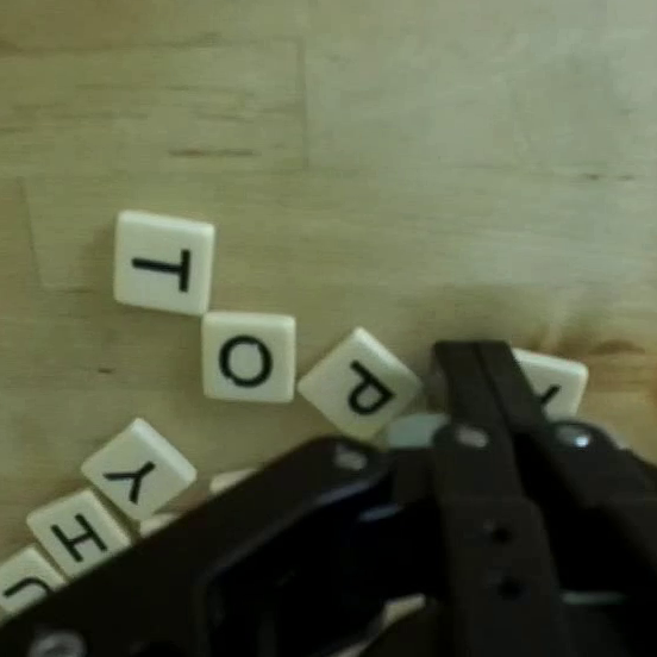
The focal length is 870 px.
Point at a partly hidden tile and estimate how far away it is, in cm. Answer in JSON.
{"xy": [141, 471], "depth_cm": 18.9}
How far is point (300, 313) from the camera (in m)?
0.175
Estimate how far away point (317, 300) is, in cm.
17.3
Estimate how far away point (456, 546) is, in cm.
9.5
